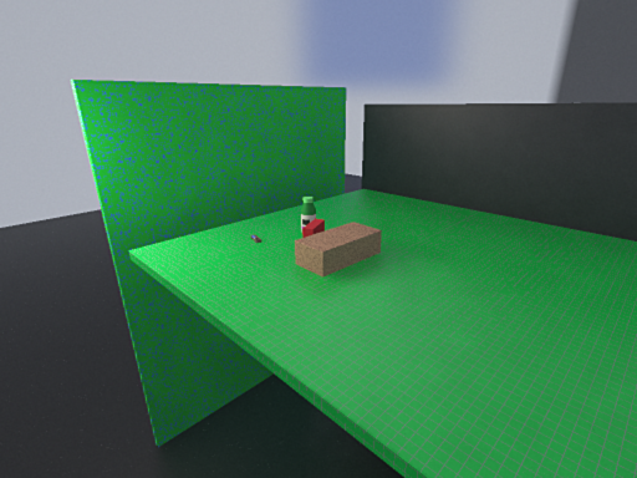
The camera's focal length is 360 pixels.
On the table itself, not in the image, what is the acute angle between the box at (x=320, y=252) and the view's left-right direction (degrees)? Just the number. 42
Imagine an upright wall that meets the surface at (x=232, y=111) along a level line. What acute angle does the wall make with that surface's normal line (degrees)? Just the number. 90
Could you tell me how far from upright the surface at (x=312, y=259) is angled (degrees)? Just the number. 0
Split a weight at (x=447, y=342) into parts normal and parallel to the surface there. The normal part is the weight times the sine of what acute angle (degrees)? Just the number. 90
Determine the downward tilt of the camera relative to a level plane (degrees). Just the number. 21
